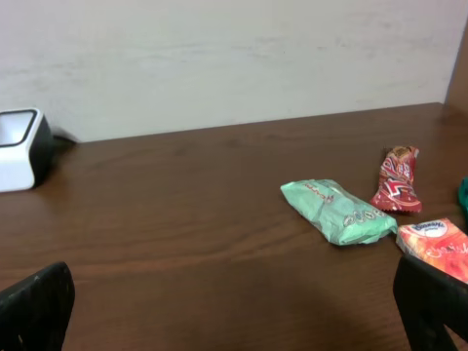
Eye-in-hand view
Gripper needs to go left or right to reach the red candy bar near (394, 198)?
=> right
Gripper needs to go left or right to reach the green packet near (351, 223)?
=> right
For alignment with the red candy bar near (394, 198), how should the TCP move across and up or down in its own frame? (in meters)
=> right 0.19 m, then down 0.10 m
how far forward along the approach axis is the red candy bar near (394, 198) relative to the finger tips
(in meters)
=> 0.24 m
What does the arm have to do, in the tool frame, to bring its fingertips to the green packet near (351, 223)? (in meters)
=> right 0.12 m, then down 0.10 m, then forward 0.19 m
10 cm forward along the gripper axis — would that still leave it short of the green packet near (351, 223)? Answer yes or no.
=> yes
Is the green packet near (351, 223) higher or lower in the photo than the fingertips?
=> higher
